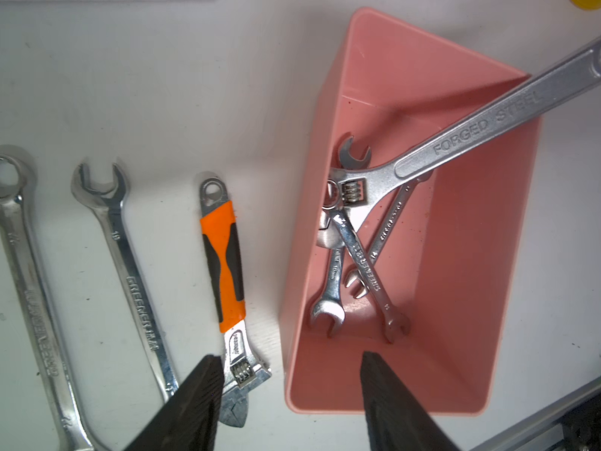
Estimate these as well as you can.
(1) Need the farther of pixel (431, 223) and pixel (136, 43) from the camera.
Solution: pixel (431, 223)
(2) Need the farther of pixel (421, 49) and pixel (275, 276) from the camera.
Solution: pixel (275, 276)
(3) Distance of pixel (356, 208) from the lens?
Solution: approx. 0.212 metres
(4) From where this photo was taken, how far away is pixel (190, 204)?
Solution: approx. 0.209 metres
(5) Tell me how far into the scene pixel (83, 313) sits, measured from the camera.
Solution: approx. 0.196 metres
